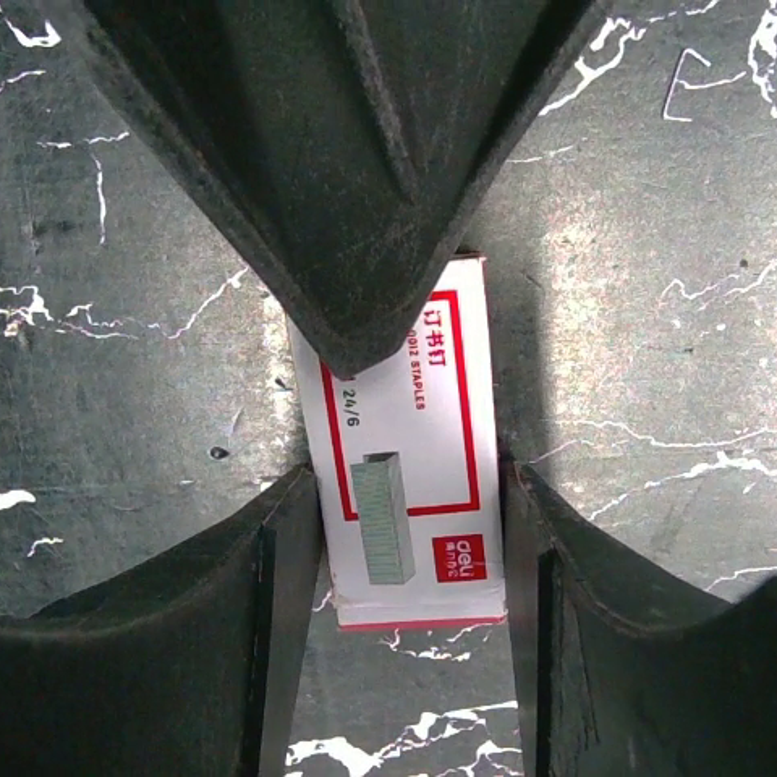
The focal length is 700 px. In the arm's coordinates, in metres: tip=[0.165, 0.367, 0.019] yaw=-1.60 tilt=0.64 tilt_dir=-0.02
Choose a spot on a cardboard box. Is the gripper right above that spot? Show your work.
Cardboard box: at (408, 411)
Spot straight below the gripper: (409, 478)
Gap right in the picture: about 0.001 m
Gap up in the picture: about 0.018 m
Picture right, in the arm's axes = (cos(yaw), sin(yaw)) = (cos(-1.60), sin(-1.60)) = (-0.029, -1.000)
Picture up, in the arm's axes = (-sin(yaw), cos(yaw)) = (1.000, -0.029)
Move = gap right * picture right + gap up * picture up = 0.001 * (-0.029, -1.000) + 0.018 * (1.000, -0.029) = (0.018, -0.002) m
New position = tip + move = (0.165, 0.367) + (0.018, -0.002) = (0.183, 0.365) m
Length of the move = sqrt(0.018^2 + (-0.002)^2) = 0.018 m
Lined up (within 0.02 m)? 0.018 < 0.02, so yes
